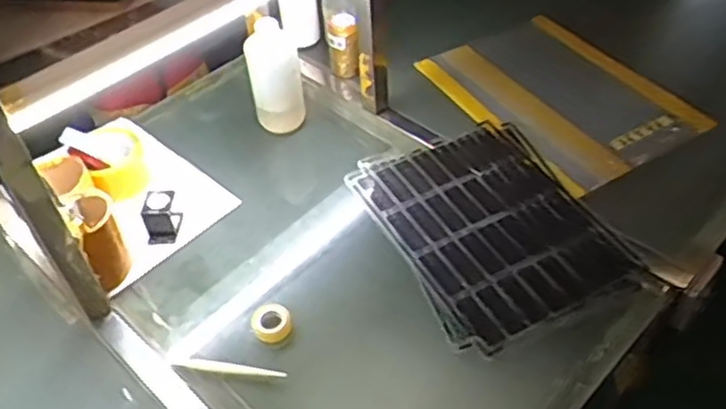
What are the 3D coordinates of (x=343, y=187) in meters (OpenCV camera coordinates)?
(-0.027, -0.023, 0.960)

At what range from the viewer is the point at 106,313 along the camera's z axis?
80.2cm

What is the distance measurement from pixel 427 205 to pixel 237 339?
1.036 feet

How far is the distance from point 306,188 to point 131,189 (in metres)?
0.25

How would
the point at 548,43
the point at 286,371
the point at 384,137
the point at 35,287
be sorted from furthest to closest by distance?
1. the point at 548,43
2. the point at 384,137
3. the point at 35,287
4. the point at 286,371

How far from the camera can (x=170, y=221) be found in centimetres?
88.2

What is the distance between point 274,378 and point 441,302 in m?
0.21

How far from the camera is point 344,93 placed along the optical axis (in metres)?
1.17

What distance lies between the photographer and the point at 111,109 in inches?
66.80

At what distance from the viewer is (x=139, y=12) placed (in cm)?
70.1

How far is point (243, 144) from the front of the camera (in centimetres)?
103.9

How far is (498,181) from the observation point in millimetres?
952

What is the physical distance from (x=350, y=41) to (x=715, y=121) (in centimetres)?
57.0

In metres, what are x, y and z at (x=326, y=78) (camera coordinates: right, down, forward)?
(-0.063, -0.218, 1.173)

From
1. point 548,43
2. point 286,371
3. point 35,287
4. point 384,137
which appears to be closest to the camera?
point 286,371

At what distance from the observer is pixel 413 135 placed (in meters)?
1.02

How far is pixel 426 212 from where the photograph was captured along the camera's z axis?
36.07 inches

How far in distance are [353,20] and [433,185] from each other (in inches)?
12.29

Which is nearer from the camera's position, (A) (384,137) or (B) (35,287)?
(B) (35,287)

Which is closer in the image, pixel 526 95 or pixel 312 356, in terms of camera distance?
pixel 312 356

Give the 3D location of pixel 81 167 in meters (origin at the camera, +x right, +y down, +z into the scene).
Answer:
(-0.360, -0.047, 0.866)

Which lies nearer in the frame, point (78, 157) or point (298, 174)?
point (78, 157)

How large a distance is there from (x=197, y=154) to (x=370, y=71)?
29.2cm
